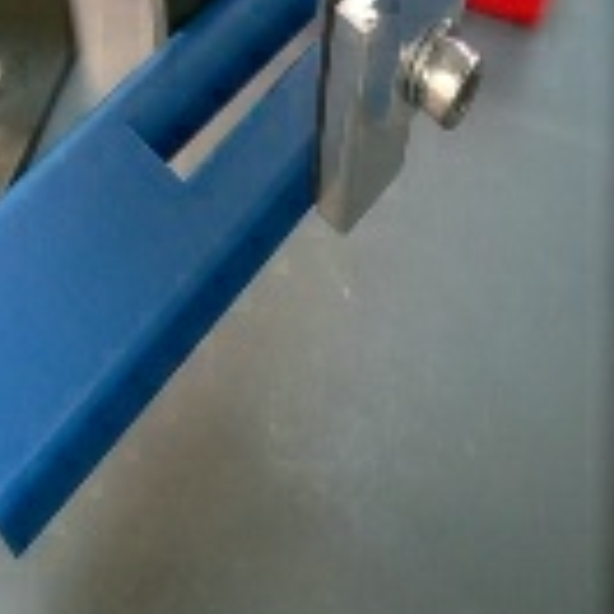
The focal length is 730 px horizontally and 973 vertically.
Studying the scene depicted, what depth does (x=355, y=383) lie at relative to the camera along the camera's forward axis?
22.9cm

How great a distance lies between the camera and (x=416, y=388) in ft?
0.759

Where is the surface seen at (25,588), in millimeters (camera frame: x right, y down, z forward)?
(-77, 58, 195)

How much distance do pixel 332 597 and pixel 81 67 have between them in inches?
6.79

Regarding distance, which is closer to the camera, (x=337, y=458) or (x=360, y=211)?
(x=360, y=211)

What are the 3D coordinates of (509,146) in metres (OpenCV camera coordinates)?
(0.074, -0.045, 0.274)

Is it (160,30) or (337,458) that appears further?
(337,458)

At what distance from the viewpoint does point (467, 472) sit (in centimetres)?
22.2

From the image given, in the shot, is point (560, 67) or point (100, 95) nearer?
point (100, 95)

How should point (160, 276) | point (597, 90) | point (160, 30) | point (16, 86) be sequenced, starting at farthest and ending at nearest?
point (597, 90) > point (16, 86) > point (160, 30) > point (160, 276)

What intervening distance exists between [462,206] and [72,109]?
5.70 inches

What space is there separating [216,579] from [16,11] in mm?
172

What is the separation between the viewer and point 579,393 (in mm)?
236

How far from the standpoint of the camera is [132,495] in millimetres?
208

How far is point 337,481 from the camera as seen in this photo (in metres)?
0.217

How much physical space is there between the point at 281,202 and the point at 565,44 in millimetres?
213

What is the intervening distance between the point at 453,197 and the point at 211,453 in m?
0.111

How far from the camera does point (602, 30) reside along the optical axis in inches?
11.92

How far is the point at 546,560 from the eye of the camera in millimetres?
214

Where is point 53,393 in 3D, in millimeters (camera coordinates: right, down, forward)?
(-38, 10, 106)

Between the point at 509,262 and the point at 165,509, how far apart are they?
130 mm

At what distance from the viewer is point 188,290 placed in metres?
0.116

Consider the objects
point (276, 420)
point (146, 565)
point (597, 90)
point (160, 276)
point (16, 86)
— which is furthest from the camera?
point (597, 90)
